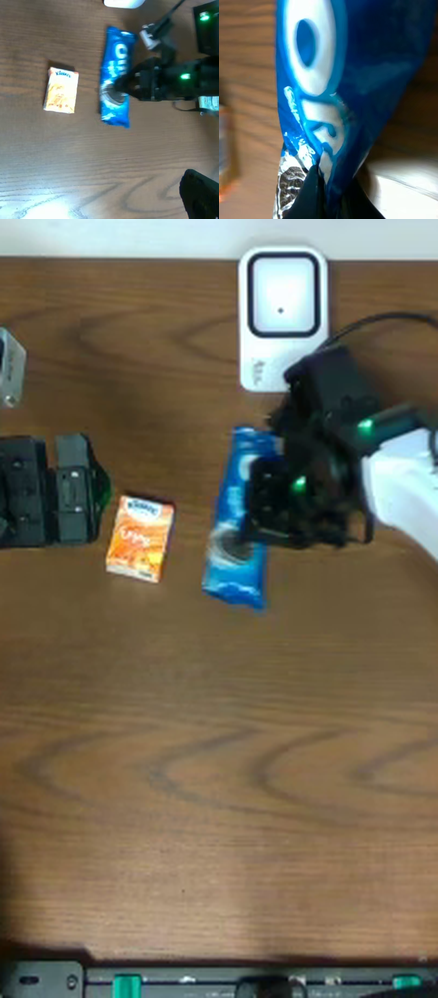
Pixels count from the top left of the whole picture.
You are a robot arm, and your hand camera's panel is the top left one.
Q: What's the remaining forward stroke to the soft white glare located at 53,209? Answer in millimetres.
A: 165 millimetres.
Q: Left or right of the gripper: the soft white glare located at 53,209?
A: Left.
